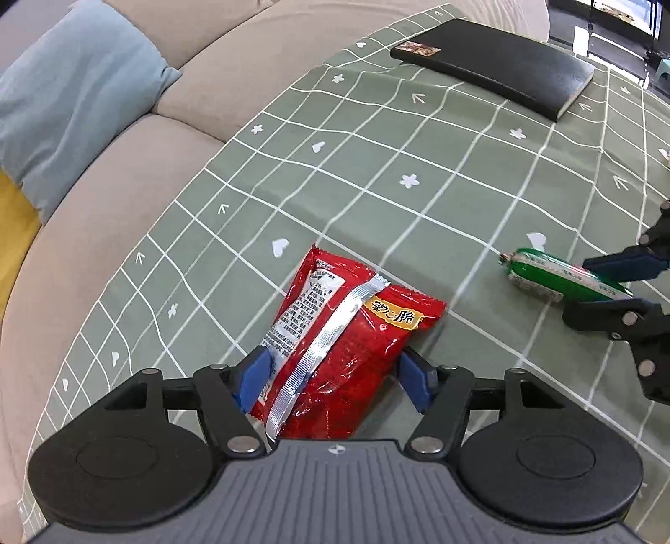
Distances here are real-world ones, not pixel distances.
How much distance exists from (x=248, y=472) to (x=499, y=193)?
20.1 cm

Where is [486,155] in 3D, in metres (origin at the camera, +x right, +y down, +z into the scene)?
(0.107, -0.090, 0.194)

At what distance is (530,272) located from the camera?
0.452 feet

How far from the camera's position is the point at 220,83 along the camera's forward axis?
0.39m

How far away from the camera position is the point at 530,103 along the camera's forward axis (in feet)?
0.65

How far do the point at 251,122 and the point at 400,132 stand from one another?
0.18 metres

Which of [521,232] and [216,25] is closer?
[521,232]

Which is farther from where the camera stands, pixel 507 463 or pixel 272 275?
pixel 272 275

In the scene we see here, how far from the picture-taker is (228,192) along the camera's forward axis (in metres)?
0.27

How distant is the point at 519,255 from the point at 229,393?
0.479 ft

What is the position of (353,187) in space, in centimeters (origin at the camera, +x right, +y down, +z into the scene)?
(1.2, -6.6, 21.8)

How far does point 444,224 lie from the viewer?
18.2 centimetres

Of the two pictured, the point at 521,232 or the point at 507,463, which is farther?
the point at 521,232

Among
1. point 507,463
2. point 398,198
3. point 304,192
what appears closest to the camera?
point 507,463

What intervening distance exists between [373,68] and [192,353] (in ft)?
1.06

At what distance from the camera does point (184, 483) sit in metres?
0.04

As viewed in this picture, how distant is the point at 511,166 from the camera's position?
0.602 ft

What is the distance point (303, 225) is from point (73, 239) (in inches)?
15.50

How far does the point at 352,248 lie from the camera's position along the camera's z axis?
195 mm

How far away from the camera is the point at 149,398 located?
0.07 metres

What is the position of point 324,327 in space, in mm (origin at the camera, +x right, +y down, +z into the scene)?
(-5, 21, 138)

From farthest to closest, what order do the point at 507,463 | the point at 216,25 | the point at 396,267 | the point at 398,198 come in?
the point at 216,25
the point at 398,198
the point at 396,267
the point at 507,463

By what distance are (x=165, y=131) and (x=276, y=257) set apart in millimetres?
361
